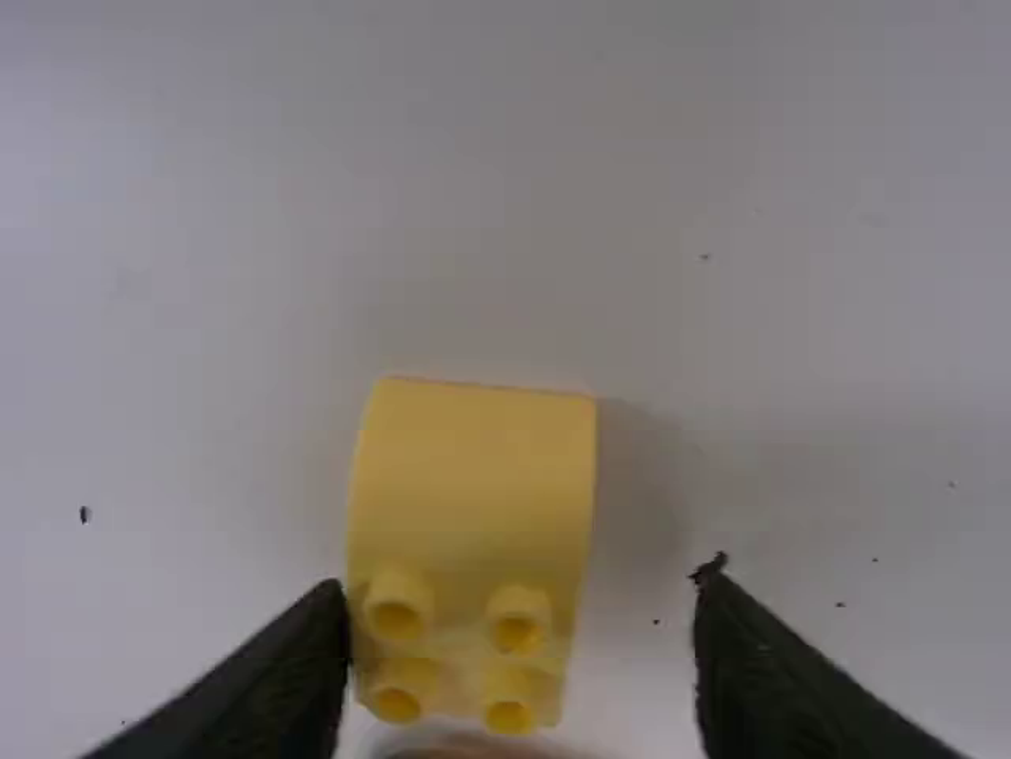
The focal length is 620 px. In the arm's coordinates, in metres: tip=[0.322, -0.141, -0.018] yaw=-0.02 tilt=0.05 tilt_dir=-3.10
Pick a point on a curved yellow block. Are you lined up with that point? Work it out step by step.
Curved yellow block: at (476, 475)
Where the gripper would land: (522, 609)
Offset right in the image ~ -0.006 m
Offset up in the image ~ 0.027 m
Image right, in the arm's axes = (cos(yaw), sin(yaw)) = (cos(-0.02), sin(-0.02)) = (1.000, -0.020)
Image up, in the arm's axes = (-sin(yaw), cos(yaw)) = (0.020, 1.000)
Move = offset right * image right + offset up * image up = -0.006 * (1.000, -0.020) + 0.027 * (0.020, 1.000) = (-0.005, 0.027) m
Goal = tip + move = (0.322, -0.141) + (-0.005, 0.027) = (0.317, -0.114) m
Distance to move = sqrt((-0.005)**2 + 0.027**2) = 0.027 m
Lined up (within 0.02 m)? 0.027 >= 0.02, so no
